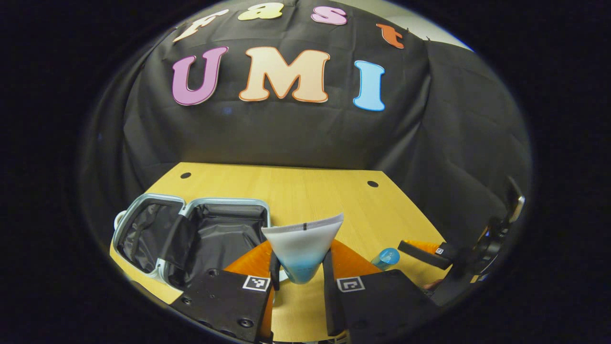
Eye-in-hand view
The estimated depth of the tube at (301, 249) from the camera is 3.5 inches.
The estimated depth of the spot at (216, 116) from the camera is 20.1 inches.
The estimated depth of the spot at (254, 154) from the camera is 25.3 inches.
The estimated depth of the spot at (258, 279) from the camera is 2.5 inches.
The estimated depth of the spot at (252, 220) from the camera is 14.5 inches.
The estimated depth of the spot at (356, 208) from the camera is 18.4 inches.
